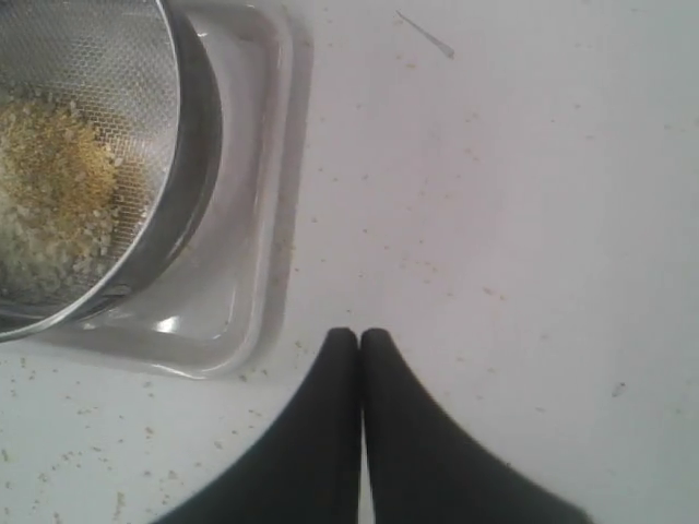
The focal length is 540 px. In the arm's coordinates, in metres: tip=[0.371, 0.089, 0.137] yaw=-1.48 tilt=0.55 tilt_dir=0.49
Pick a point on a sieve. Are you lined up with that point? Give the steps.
Sieve: at (125, 62)
Spot straight below the gripper: (406, 351)
Error right in the picture ~ -0.148 m
Error up in the picture ~ 0.147 m
Picture right, in the arm's axes = (cos(yaw), sin(yaw)) = (cos(-1.48), sin(-1.48)) = (0.091, -0.996)
Picture up, in the arm's axes = (-sin(yaw), cos(yaw)) = (0.996, 0.091)
Move = error right * picture right + error up * picture up = -0.148 * (0.091, -0.996) + 0.147 * (0.996, 0.091) = (0.133, 0.161) m
Target = tip + move = (0.371, 0.089) + (0.133, 0.161) = (0.504, 0.250) m
Length of the move = sqrt(0.133**2 + 0.161**2) = 0.209 m
Lined up (within 0.02 m)? 0.209 >= 0.02, so no
